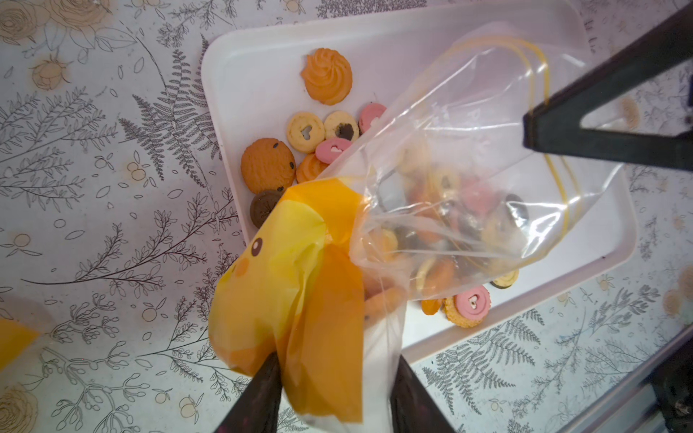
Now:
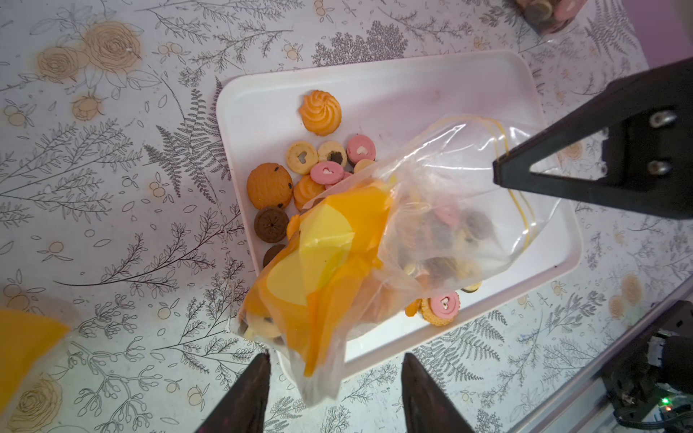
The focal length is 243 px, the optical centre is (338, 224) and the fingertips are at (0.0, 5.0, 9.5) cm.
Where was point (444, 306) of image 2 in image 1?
[473, 305]
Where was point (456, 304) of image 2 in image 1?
[486, 303]
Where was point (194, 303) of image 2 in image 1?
[183, 303]
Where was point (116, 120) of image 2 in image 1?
[85, 89]
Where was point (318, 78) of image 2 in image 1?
[324, 33]
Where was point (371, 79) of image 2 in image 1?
[388, 34]
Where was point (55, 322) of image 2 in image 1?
[25, 325]
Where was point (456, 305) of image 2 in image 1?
[486, 304]
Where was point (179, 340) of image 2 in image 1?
[168, 345]
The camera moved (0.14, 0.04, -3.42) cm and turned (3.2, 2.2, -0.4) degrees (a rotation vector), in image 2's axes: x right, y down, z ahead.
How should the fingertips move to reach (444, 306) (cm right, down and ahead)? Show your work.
In image 1: (473, 305)
Lens distortion: small
Without the rotation = (473, 305) rotated by (-3.2, -2.2, 0.4) degrees = (463, 319)
Disparity in x = 463 − 444 = 19 px
Pixels from centre = 463 − 338 = 125 px
Depth = (focal length × move right − pixels from centre × move ahead) / disparity = (243 × 0.14 − 125 × (-3.42)) / 19 = (34.02 − (-427.5)) / 19 = 461.52 / 19 = 24.3 cm
Right of the camera ≈ 10.7 cm
Down from the camera ≈ 7.7 cm
Offset = (right, down, depth) − fingertips = (10.7, 7.7, 24.3) − (0.0, 5.0, 9.5) = (10.7, 2.7, 14.8) cm
Would the fingertips close on that exact spot? no
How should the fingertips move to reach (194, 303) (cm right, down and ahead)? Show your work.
In image 1: (183, 303)
Lens distortion: small
Without the rotation = (183, 303) rotated by (-3.2, -2.2, 0.4) degrees = (166, 319)
Disparity in x = 166 − 194 = -28 px
Pixels from centre = 166 − 338 = -172 px
Depth = (focal length × move right − pixels from centre × move ahead) / disparity = (243 × 0.14 − (-172) × (-3.42)) / (-28) = (34.02 − 588.24) / (-28) = -554.22 / (-28) = 19.8 cm
Right of the camera ≈ -11.7 cm
Down from the camera ≈ 6.0 cm
Offset = (right, down, depth) − fingertips = (-11.7, 6.0, 19.8) − (0.0, 5.0, 9.5) = (-11.7, 1.0, 10.3) cm
Would the fingertips close on that exact spot? no
